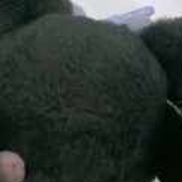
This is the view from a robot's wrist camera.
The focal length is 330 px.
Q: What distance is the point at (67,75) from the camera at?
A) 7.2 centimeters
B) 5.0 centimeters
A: A) 7.2 centimeters
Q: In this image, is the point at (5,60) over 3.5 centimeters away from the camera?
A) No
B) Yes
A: B) Yes
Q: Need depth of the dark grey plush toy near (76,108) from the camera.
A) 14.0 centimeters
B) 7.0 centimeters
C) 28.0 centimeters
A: B) 7.0 centimeters
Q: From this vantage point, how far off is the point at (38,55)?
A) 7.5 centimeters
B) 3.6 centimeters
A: A) 7.5 centimeters
